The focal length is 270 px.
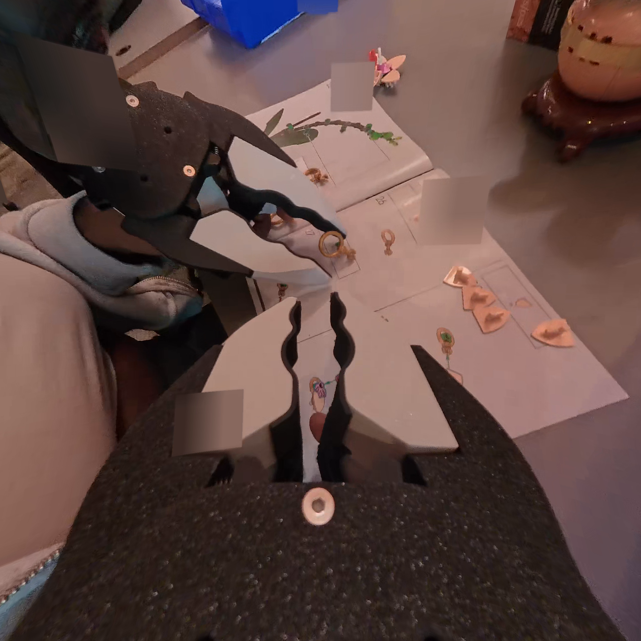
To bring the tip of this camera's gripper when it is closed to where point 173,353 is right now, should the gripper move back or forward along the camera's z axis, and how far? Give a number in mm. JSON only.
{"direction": "forward", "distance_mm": 157}

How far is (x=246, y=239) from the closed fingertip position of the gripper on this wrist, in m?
0.064

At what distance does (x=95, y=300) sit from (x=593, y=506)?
370 millimetres

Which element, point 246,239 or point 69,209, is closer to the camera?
point 246,239

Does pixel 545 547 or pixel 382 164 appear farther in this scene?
pixel 382 164

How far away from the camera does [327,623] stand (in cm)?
3.7

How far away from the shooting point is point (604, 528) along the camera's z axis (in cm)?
11.8

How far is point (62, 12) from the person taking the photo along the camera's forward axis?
72mm

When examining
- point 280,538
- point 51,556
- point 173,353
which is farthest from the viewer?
point 173,353

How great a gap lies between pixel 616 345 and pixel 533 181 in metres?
0.125

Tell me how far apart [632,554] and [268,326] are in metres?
0.179

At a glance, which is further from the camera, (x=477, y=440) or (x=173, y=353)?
(x=173, y=353)

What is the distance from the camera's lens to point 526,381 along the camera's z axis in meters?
0.148

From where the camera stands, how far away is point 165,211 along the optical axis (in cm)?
14.9

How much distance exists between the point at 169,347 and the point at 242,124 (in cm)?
23.8

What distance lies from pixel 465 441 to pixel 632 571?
129mm

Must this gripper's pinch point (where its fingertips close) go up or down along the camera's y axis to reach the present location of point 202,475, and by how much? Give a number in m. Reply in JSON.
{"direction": "down", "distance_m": 0.043}

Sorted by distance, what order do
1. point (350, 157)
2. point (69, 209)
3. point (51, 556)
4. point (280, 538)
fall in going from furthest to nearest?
point (350, 157) → point (69, 209) → point (51, 556) → point (280, 538)

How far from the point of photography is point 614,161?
0.186 meters

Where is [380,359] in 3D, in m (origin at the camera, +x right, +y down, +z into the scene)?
(0.020, 0.013, 0.088)

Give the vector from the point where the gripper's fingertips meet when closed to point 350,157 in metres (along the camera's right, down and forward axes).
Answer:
(0.030, -0.143, 0.110)

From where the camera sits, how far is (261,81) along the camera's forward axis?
35.5cm

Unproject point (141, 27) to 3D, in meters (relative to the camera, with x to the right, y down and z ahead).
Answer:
(-0.363, -0.595, 0.547)

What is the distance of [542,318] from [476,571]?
6.39 inches

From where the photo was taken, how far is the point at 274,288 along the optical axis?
21.6 cm

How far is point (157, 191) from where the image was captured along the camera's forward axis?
0.148 metres

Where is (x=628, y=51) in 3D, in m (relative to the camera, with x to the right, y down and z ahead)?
(0.161, -0.140, 0.140)
